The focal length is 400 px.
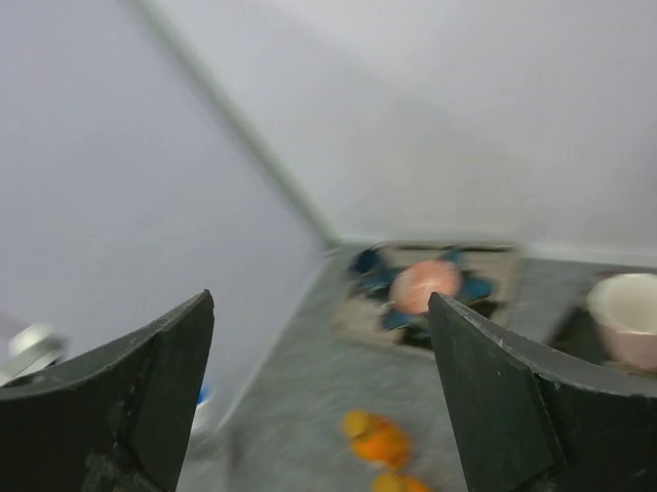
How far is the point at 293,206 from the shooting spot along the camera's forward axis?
1.044 m

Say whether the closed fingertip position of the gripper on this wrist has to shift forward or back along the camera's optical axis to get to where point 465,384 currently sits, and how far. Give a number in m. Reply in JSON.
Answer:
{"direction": "back", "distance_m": 0.037}

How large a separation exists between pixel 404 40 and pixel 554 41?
0.190 m

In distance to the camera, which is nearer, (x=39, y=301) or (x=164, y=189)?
(x=39, y=301)

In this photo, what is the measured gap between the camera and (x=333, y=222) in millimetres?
1051

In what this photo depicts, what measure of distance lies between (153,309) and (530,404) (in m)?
0.839

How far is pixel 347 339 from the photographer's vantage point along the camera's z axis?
0.819m

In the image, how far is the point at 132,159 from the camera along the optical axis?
0.770 m

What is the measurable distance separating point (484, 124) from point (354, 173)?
12.16 inches

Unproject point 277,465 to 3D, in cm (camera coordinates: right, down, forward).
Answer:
(-8.7, 39.0, 70.8)

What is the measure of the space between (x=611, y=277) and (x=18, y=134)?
95.1 centimetres

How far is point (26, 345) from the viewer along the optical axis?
1.037ft

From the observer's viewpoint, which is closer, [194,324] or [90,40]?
[194,324]

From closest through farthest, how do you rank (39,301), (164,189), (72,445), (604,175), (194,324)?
(72,445)
(194,324)
(604,175)
(39,301)
(164,189)

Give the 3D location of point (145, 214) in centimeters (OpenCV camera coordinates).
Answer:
(-35.9, -6.4, 79.2)

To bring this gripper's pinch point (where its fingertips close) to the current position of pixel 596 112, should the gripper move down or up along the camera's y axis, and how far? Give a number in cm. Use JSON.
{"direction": "up", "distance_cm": 18.9}

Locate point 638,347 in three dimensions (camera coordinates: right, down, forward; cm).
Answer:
(35.4, 11.5, 45.1)

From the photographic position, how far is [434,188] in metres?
0.752

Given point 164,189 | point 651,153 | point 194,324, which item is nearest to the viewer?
point 194,324

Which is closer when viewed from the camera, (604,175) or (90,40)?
(604,175)

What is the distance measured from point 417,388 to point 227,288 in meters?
0.482

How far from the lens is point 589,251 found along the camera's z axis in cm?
65.9

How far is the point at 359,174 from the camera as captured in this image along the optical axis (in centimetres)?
84.1

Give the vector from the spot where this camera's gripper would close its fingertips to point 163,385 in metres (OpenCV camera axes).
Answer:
(-0.040, 0.016, -0.045)

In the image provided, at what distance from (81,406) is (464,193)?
2.372 ft

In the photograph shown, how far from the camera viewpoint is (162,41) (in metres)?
0.796

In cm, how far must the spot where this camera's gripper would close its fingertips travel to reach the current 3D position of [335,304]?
77.0
